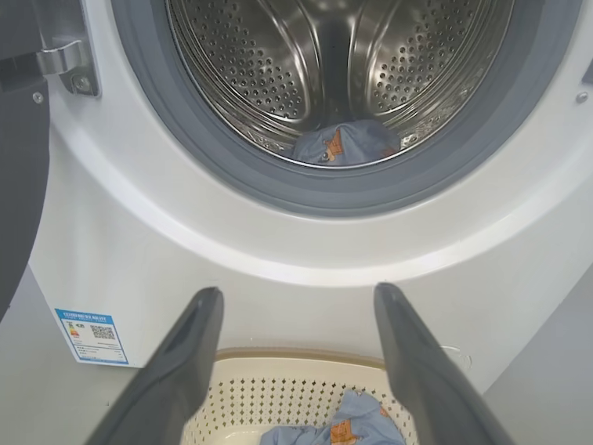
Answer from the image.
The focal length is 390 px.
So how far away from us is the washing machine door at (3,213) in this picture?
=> 10.2 inches
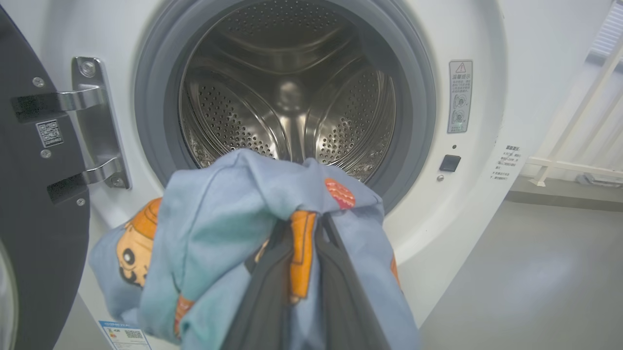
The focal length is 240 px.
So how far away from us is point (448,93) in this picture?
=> 10.4 inches
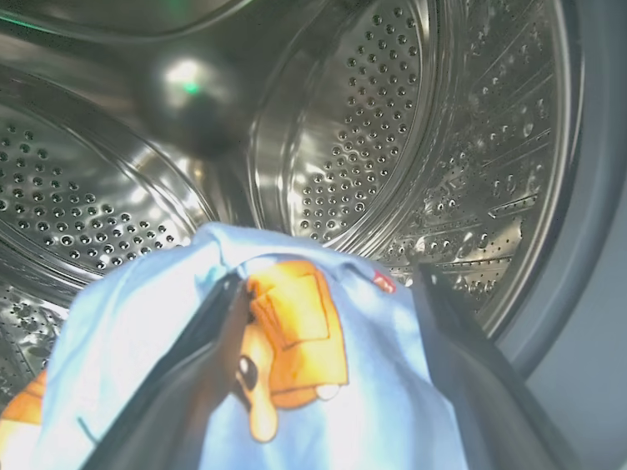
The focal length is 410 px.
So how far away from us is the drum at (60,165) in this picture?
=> 15.3 inches
